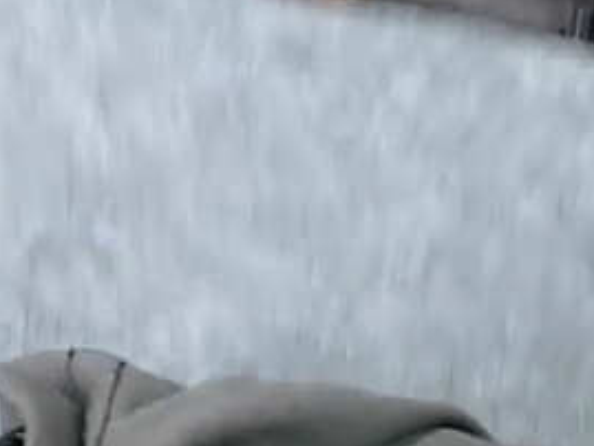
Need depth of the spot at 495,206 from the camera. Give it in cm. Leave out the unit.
26.5
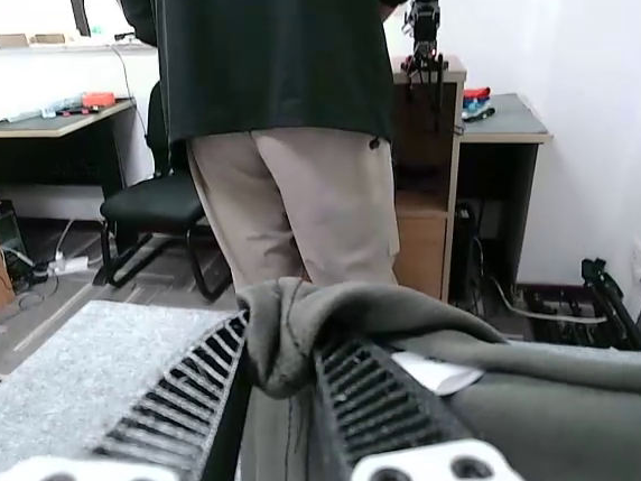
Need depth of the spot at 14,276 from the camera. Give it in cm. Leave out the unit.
212.4
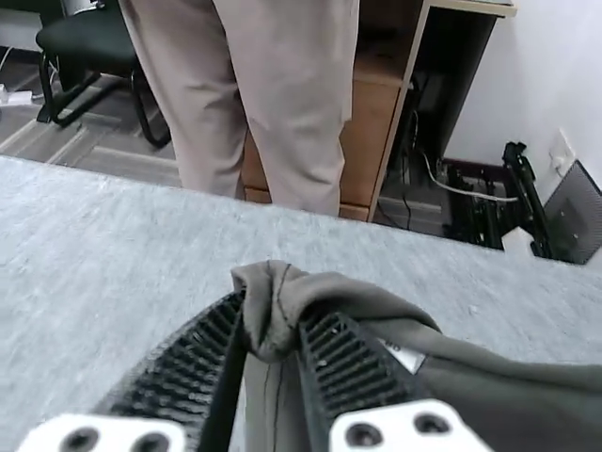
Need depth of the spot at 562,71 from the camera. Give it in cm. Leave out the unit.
111.4
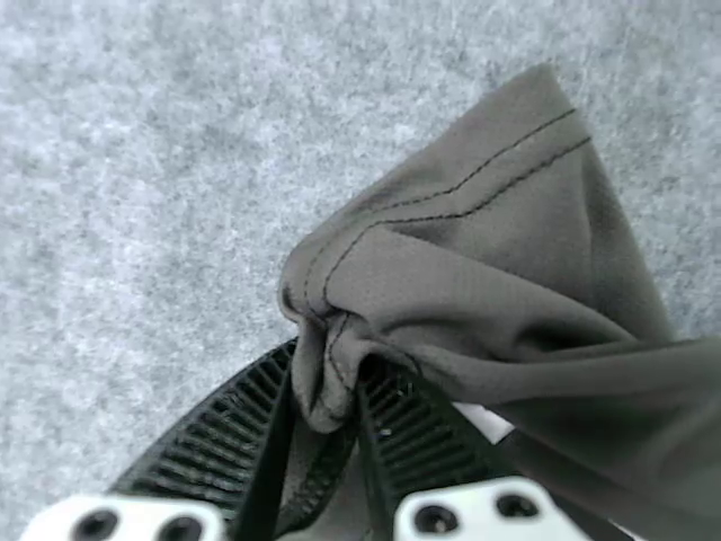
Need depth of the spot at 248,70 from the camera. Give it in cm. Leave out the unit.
10.3
